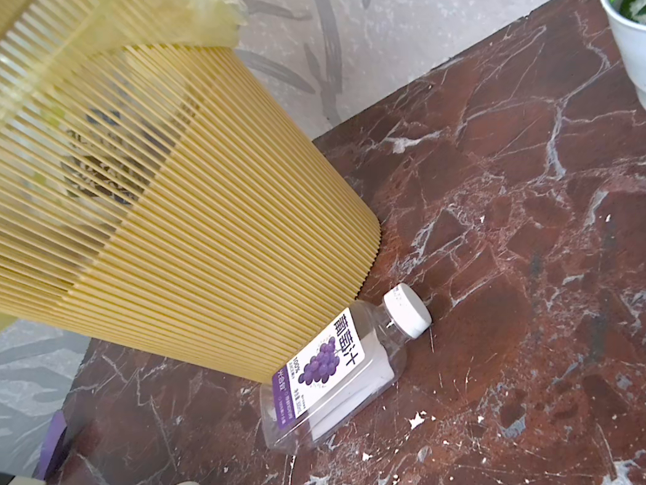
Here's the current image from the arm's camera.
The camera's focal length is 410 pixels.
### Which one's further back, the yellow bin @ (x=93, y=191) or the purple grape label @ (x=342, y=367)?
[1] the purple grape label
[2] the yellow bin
1

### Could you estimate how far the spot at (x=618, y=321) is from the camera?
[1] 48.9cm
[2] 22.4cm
2

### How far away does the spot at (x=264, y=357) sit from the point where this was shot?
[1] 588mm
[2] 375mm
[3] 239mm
2

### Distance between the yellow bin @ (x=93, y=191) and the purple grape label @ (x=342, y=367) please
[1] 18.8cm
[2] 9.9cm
1

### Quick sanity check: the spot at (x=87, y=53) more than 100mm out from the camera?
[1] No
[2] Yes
2

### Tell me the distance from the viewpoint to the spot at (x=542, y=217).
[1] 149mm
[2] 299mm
2

